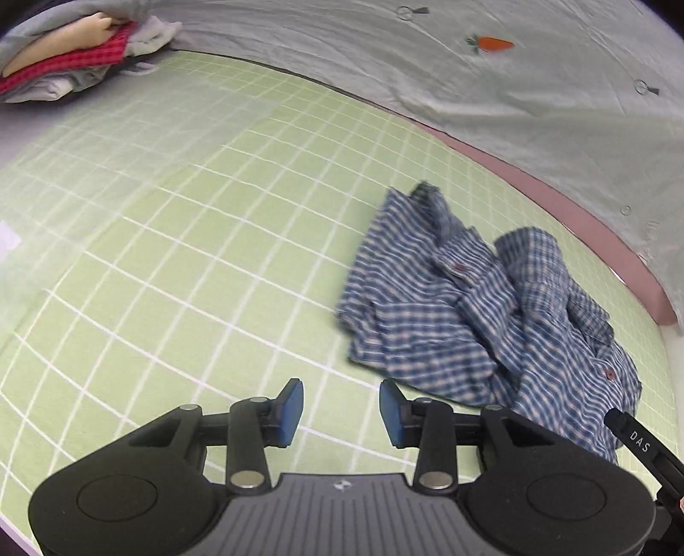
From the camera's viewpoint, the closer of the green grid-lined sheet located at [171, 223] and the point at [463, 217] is the green grid-lined sheet located at [171, 223].
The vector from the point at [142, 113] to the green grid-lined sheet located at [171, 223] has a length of 22.3 cm.
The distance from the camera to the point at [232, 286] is 23.3 cm.
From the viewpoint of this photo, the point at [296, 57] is 42.6 cm away.
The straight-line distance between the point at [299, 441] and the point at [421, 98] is 52.2 cm.
